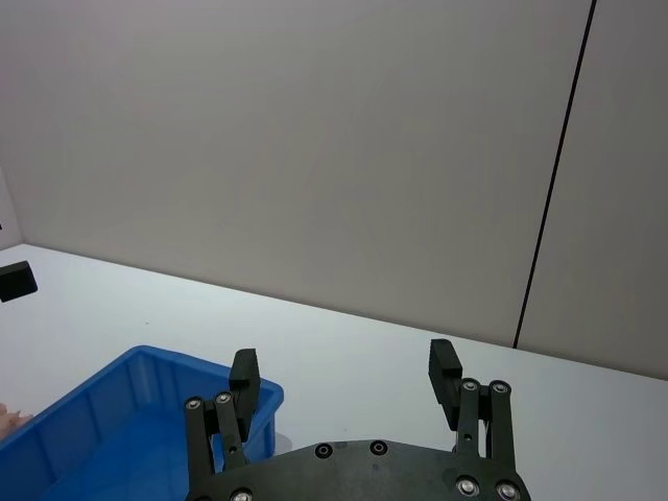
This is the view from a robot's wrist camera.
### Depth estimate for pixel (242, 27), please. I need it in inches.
Roughly 21.0 inches.

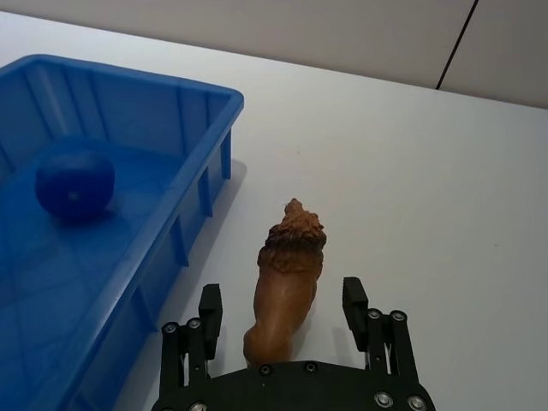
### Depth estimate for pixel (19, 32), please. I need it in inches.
Roughly 18.1 inches.

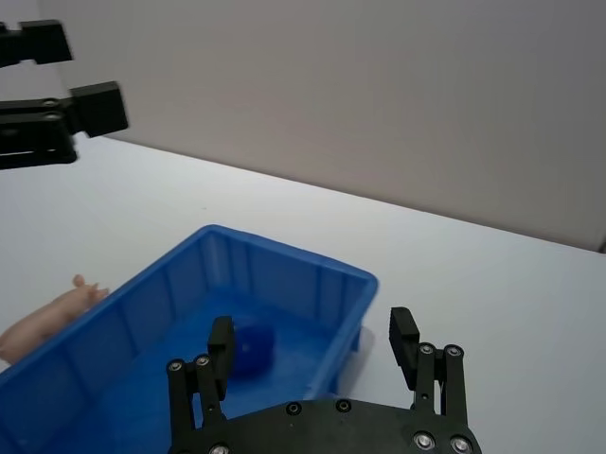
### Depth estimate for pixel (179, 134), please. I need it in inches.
Roughly 26.7 inches.

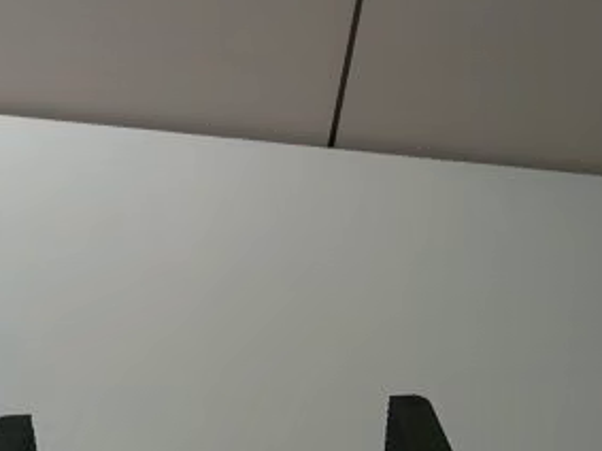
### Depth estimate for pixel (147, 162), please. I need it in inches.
Roughly 20.1 inches.

